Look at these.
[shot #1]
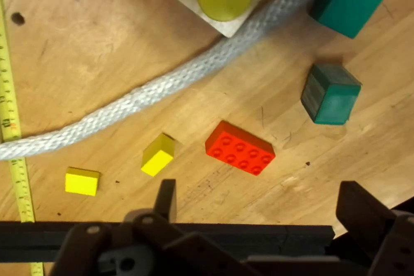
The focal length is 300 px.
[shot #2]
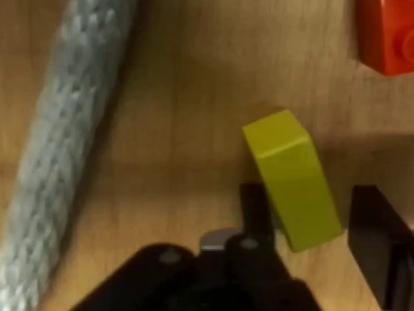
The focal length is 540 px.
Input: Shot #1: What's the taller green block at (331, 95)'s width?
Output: My estimate is 1.8 inches.
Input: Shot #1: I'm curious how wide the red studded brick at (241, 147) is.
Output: roughly 1.5 inches
